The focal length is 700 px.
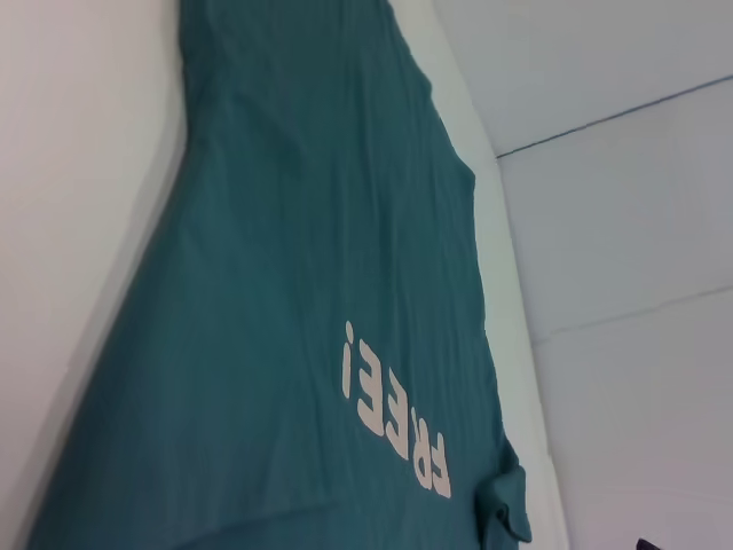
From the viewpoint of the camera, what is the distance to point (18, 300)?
0.194 metres

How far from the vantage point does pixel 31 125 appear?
0.215 m

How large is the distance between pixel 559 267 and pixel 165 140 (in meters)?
0.944

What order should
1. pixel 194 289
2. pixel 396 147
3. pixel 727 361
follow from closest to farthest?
pixel 194 289
pixel 396 147
pixel 727 361

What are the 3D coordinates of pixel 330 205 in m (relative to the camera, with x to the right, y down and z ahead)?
(-0.017, -0.046, 0.427)

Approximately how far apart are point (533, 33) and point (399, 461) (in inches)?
34.10

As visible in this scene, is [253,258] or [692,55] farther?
[692,55]

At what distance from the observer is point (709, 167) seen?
110.0cm

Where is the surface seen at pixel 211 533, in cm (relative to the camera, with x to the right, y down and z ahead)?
(-4.9, 8.4, 23.1)

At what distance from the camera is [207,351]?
10.02 inches

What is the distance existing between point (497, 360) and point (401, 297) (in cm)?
32.2

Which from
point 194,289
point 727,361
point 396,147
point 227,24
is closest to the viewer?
point 194,289

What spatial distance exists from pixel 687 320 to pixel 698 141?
1.035 ft

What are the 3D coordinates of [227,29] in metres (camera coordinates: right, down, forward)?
(-0.066, -0.127, 0.355)

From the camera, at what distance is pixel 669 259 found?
1.058 metres

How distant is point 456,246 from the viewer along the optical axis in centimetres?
73.9

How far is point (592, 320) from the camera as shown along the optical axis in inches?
42.03

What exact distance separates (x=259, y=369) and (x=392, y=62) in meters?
0.474

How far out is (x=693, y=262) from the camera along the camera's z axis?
103.9 centimetres

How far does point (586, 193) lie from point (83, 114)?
105.7cm

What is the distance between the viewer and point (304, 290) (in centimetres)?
35.6

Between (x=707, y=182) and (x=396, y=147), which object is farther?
(x=707, y=182)

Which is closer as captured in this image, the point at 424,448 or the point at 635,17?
the point at 424,448
